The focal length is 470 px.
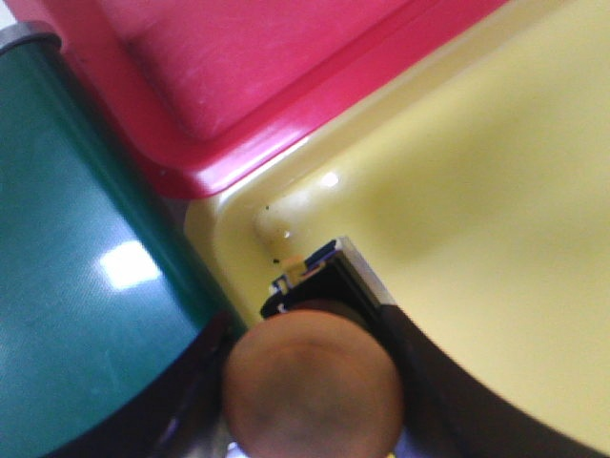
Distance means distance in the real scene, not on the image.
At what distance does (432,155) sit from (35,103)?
0.485ft

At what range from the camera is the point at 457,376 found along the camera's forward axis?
3.21 inches

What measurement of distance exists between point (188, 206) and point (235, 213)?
0.02 meters

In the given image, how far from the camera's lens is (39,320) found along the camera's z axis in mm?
151

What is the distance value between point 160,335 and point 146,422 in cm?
8.1

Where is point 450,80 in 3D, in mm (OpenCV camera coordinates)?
(59, -57, 194)

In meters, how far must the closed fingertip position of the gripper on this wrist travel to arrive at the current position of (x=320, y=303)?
0.01

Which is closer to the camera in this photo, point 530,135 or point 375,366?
point 375,366

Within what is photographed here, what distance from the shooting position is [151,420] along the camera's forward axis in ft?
0.23

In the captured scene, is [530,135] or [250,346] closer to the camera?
[250,346]

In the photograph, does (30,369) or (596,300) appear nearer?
(30,369)

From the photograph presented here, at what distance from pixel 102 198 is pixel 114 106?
45 mm

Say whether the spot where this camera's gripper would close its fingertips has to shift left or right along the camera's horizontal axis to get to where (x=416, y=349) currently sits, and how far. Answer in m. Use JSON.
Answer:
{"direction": "right", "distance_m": 0.020}

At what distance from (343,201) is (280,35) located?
7.4cm

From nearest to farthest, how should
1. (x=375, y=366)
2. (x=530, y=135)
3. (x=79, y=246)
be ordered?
(x=375, y=366)
(x=79, y=246)
(x=530, y=135)

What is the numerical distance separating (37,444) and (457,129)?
19.6 cm

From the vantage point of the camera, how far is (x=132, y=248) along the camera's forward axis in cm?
14.5

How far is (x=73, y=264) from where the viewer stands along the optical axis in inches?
5.77

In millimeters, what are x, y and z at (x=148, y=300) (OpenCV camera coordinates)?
(-50, 25, 147)

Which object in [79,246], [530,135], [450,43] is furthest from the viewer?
[530,135]

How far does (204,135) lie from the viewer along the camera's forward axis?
0.20 m

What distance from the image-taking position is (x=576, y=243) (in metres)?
0.20

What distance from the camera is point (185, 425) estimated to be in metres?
0.07

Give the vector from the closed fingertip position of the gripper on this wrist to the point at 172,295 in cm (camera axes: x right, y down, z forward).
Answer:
(-4.4, -0.8, 3.2)

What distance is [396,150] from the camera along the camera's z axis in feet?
0.65

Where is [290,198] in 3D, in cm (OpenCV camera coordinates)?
(-0.8, -0.9, 20.4)

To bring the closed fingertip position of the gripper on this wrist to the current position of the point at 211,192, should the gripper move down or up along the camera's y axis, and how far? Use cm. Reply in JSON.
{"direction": "up", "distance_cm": 4.2}
